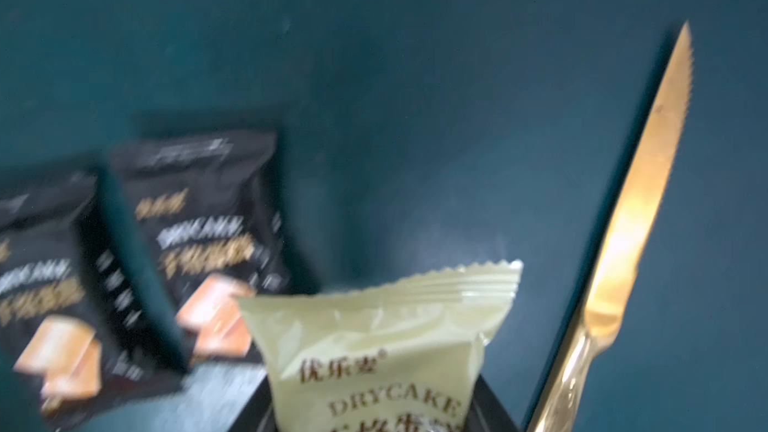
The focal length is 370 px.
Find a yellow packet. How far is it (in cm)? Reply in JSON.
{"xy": [372, 356], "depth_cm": 6.7}
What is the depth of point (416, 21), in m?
0.13
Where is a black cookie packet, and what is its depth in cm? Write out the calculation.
Pixel: (196, 191)
Edge pixels: (192, 136), (212, 358)
Span in the image = √((212 - 192)² + (358 - 136)²) = 223 px
Actual span ≈ 7.5 cm
Depth = focal length · actual span / span in the image = 370 · 7.5 / 223 = 12.4 cm
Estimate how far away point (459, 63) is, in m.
0.14
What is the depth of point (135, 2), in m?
0.12
